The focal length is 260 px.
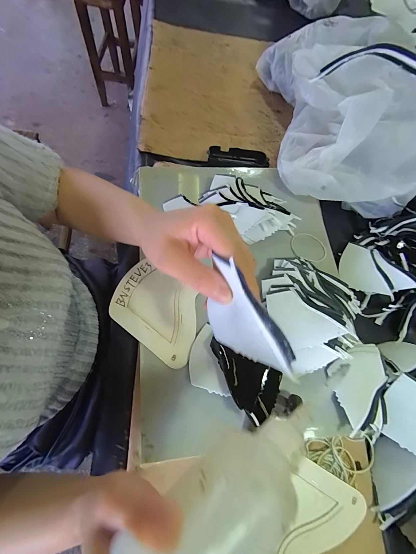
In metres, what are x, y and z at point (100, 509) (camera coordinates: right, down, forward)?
(-0.065, 0.142, 0.155)

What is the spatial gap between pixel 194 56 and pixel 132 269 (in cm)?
56.6

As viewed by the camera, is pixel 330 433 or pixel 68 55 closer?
pixel 330 433

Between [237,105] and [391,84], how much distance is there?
28.6 cm

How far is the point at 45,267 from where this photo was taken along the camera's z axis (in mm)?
246

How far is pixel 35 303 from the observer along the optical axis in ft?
0.77

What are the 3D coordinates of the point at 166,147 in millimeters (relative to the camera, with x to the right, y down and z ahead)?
(-77, -240, 481)

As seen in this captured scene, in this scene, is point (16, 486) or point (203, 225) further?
point (16, 486)

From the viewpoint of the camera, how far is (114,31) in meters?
1.39

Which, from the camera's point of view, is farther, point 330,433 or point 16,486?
point 330,433

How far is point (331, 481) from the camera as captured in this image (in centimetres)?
29.2

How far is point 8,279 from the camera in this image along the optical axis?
0.22 meters

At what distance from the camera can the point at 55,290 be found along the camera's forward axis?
0.25 m

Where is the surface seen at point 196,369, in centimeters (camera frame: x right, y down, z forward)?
(-1.4, 10.9, 30.0)

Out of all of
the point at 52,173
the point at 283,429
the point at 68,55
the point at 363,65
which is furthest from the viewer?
the point at 68,55

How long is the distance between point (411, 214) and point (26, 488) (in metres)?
0.61

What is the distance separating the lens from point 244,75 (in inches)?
23.34

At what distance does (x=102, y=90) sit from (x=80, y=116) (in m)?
0.23

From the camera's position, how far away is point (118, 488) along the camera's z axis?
161 mm

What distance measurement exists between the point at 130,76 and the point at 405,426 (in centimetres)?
172.0

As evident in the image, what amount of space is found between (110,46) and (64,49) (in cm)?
39.6

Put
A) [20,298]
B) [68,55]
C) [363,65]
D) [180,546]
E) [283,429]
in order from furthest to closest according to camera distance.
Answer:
[68,55] > [363,65] > [20,298] > [283,429] > [180,546]

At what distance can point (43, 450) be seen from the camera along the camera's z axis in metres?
0.37
